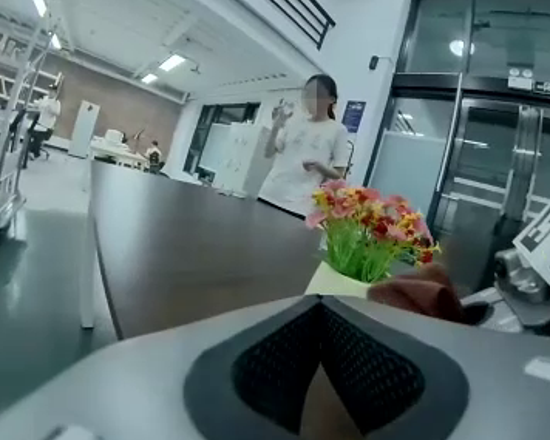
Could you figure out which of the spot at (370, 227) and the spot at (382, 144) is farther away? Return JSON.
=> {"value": "spot at (382, 144)"}
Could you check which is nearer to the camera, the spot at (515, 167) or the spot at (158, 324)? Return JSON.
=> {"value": "spot at (158, 324)"}
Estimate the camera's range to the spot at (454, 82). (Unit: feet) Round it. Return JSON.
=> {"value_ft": 7}
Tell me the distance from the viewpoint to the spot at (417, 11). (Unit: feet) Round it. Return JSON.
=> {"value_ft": 8}
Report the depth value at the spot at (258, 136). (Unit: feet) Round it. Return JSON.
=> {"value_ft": 11}
